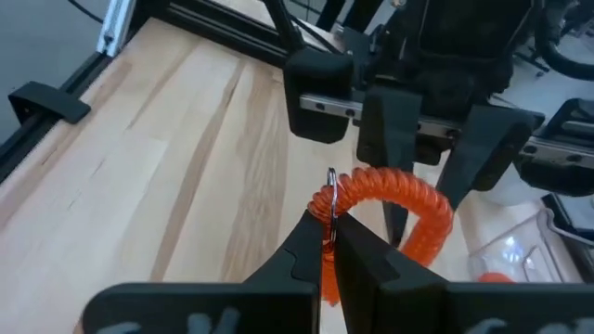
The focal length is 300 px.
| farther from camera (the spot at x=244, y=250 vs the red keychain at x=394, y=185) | spot at x=244, y=250 |
